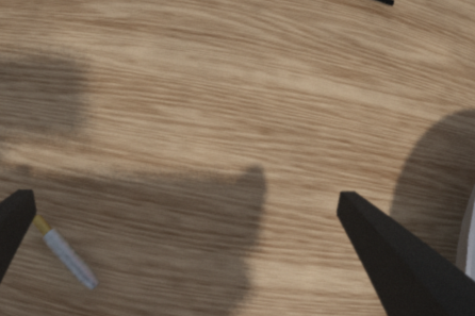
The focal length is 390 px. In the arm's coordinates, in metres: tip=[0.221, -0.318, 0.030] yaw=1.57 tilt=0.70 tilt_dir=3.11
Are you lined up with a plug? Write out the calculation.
Plug: at (66, 254)
Spot straight below the gripper: (183, 225)
Offset right in the image ≈ -0.052 m
Offset up in the image ≈ -0.016 m
Image right, in the arm's axes = (cos(yaw), sin(yaw)) = (cos(1.57), sin(1.57)) = (0.001, 1.000)
Image up, in the arm's axes = (-sin(yaw), cos(yaw)) = (-1.000, 0.001)
Move = offset right × image right + offset up × image up = -0.052 × (0.001, 1.000) + (-0.016) × (-1.000, 0.001) = (0.016, -0.052) m
Goal = tip + move = (0.221, -0.318) + (0.016, -0.052) = (0.237, -0.370) m
Distance to move = √(0.016² + (-0.052)²) = 0.054 m
Lined up (within 0.02 m)? 0.054 ≥ 0.02, so no
